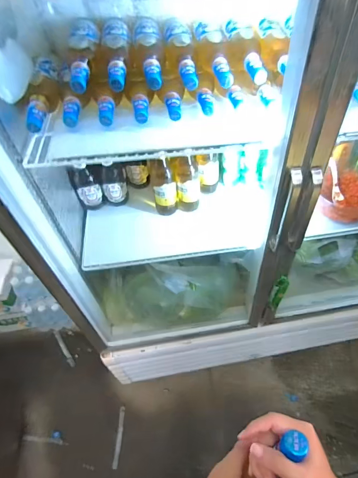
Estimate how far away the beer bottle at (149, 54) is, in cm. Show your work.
Edge pixels: (145, 17), (151, 91)
Actual span ~ 16.3 cm
Apparent span = sqrt((151 - 145)**2 + (91 - 17)**2) = 74 px
Focal length ~ 310 px
Depth = focal length * actual span / apparent span = 310 * 16.3 / 74 = 68.3 cm
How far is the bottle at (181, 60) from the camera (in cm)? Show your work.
Edge pixels: (175, 19), (187, 91)
Actual span ~ 16.0 cm
Apparent span = sqrt((187 - 175)**2 + (91 - 19)**2) = 73 px
Depth = focal length * actual span / apparent span = 310 * 16.0 / 73 = 67.9 cm
